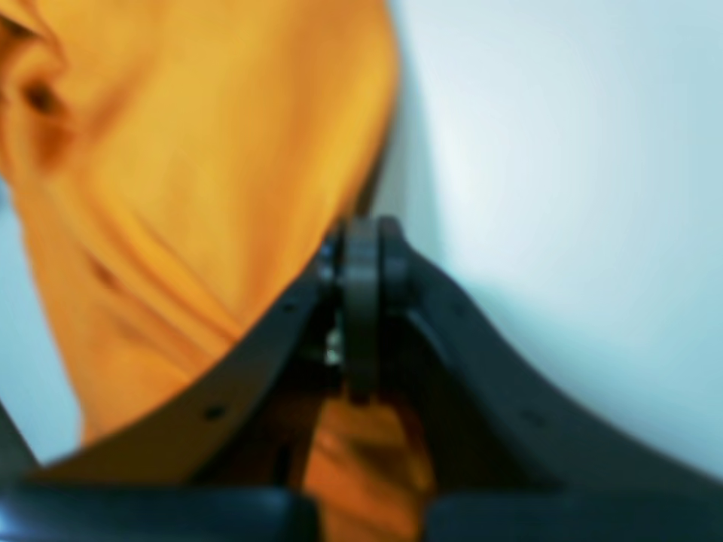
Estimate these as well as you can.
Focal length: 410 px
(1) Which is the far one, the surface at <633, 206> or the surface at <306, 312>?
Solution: The surface at <633, 206> sits farther back.
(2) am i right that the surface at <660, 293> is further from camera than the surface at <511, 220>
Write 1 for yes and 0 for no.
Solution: 0
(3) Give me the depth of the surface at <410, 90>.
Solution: Depth: 147 mm.
